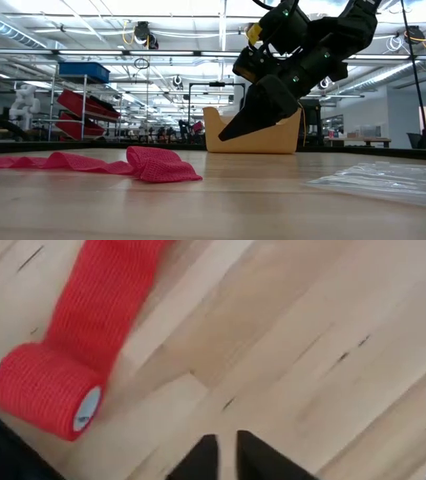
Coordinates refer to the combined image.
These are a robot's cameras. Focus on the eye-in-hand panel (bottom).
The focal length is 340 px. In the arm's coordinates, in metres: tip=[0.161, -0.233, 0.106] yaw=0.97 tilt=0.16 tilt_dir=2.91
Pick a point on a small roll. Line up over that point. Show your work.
Small roll: pixel (43, 392)
Where the gripper would land: (219, 385)
Offset right in the image: about -0.097 m
Offset up in the image: about 0.002 m
Image right, in the arm's axes = (cos(yaw), sin(yaw)) = (cos(0.97), sin(0.97)) = (0.565, 0.825)
Image up, in the arm's axes = (-sin(yaw), cos(yaw)) = (-0.825, 0.565)
Move = offset right * image right + offset up * image up = -0.097 * (0.565, 0.825) + 0.002 * (-0.825, 0.565) = (-0.056, -0.079) m
Goal = tip + move = (0.161, -0.233) + (-0.056, -0.079) = (0.105, -0.312) m
Distance to move = sqrt((-0.056)^2 + (-0.079)^2) = 0.097 m
Lined up already (within 0.02 m)? 0.097 >= 0.02, so no
